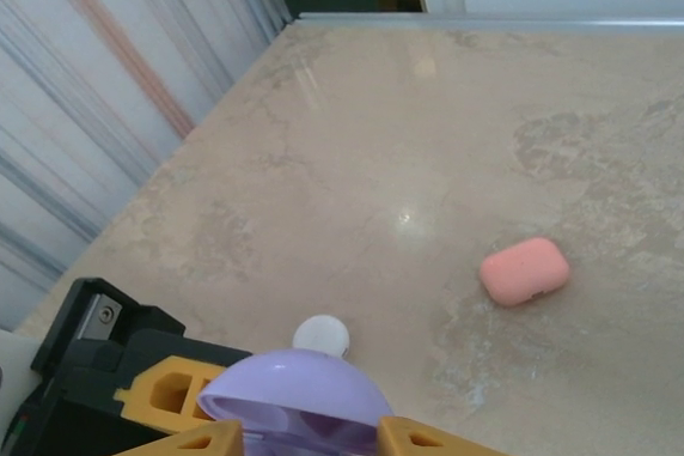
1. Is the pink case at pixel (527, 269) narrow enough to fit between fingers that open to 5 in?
Yep
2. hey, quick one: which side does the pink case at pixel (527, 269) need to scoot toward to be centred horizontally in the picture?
Left
